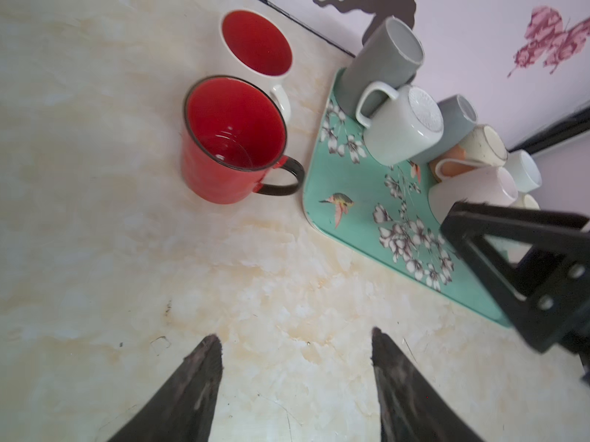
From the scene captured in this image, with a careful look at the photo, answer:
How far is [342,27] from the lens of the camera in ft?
1.545

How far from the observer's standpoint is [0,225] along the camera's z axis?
186 mm

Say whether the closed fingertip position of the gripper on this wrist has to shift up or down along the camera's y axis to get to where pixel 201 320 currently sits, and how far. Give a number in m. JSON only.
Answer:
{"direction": "down", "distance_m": 0.038}

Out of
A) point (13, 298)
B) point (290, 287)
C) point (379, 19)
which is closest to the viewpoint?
point (13, 298)

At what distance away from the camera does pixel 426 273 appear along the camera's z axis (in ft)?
1.264

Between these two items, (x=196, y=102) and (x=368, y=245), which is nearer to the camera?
(x=196, y=102)

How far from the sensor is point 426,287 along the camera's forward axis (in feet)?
1.235

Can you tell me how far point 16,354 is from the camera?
0.173 metres

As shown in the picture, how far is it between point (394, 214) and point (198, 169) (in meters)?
0.300

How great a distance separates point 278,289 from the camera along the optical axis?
0.892 feet

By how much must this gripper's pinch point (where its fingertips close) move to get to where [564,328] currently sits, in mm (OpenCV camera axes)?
(138, 4, 31)

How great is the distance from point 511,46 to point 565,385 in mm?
631

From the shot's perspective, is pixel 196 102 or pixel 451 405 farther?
pixel 451 405

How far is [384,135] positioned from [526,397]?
0.457m

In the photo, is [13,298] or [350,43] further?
[350,43]

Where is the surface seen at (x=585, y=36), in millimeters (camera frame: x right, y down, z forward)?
(590, -351, 491)

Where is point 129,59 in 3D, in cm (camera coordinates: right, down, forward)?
(-18.3, -16.7, 26.7)

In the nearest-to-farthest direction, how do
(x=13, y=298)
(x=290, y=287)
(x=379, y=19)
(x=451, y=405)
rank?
1. (x=13, y=298)
2. (x=290, y=287)
3. (x=451, y=405)
4. (x=379, y=19)

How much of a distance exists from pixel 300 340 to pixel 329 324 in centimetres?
4.1

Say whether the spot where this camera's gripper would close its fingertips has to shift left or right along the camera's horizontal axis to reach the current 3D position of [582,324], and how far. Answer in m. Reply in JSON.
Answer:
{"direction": "right", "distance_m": 0.144}

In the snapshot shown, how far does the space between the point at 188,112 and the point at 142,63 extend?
0.144 meters

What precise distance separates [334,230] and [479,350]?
0.300m

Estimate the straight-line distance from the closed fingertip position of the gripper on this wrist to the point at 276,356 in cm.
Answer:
17.5

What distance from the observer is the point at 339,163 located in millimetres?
367

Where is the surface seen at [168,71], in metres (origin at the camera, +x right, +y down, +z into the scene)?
(-0.148, -0.165, 0.284)

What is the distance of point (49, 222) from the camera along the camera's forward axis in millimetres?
199

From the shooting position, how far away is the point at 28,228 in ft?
0.632
